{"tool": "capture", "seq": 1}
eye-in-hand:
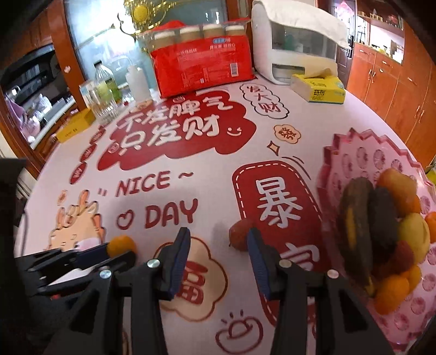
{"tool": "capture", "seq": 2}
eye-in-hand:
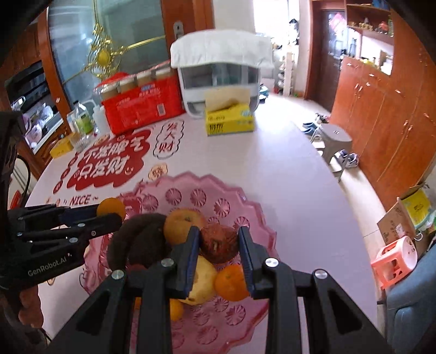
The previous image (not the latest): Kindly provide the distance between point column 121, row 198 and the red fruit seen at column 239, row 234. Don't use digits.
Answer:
eighteen centimetres
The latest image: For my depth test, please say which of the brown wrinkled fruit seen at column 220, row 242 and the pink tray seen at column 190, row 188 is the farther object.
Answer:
the pink tray
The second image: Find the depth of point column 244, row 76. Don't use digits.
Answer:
forty-three centimetres
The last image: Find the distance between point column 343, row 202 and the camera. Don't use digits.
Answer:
twenty-eight centimetres
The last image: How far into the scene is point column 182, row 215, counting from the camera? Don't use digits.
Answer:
twenty-two centimetres
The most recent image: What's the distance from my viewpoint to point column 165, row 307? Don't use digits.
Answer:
five centimetres
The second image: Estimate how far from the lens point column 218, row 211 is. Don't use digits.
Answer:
twenty-five centimetres
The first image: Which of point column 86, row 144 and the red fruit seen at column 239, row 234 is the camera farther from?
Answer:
point column 86, row 144
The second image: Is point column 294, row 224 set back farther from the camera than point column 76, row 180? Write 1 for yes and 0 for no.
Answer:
0
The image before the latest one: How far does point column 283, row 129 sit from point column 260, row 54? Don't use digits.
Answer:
thirty-one centimetres
